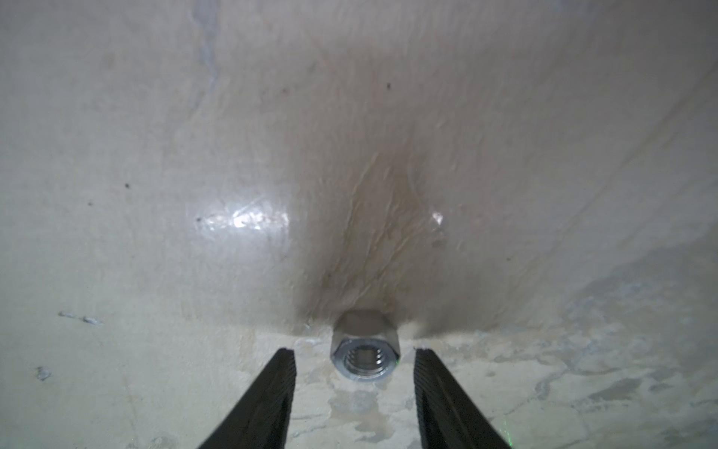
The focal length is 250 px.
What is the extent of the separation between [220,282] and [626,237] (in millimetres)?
145

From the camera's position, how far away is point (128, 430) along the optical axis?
0.462 feet

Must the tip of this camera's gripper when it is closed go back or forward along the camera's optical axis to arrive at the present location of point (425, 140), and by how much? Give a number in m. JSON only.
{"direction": "back", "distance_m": 0.023}

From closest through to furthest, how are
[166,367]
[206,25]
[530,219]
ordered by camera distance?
[206,25], [530,219], [166,367]

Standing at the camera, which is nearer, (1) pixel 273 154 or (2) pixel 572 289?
(1) pixel 273 154

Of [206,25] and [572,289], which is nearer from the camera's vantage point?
[206,25]

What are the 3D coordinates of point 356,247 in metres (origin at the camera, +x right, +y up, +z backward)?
(0.000, -0.008, -0.088)

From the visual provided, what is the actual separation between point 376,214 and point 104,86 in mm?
82

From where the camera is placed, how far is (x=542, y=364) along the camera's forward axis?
0.115 m

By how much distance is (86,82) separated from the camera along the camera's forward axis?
6.7 cm

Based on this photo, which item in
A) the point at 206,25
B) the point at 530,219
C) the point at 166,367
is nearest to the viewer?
the point at 206,25

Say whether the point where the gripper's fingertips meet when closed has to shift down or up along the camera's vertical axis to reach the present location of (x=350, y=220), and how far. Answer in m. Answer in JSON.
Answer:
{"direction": "up", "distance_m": 0.051}

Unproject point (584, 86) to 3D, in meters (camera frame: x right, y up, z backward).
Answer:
(0.061, 0.033, -0.066)

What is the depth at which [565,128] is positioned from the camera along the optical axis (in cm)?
7.1

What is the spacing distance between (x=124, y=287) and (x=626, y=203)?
0.179m

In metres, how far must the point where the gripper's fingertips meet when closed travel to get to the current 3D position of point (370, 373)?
0.008

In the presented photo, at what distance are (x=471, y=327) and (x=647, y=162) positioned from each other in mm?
76

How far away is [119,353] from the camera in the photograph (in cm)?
11.3

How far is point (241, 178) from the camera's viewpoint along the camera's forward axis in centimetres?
7.8

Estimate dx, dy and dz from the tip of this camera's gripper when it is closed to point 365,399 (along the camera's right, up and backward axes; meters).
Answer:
(0.004, -0.032, -0.032)

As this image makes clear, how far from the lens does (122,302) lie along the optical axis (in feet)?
0.330

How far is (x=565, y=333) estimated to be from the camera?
0.348ft

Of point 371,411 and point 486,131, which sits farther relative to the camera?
point 371,411

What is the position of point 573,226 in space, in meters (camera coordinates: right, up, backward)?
(0.073, -0.001, -0.084)

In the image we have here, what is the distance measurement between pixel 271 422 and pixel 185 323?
5.8 centimetres

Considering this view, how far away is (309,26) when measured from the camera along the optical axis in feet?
0.202

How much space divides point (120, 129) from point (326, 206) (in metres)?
0.062
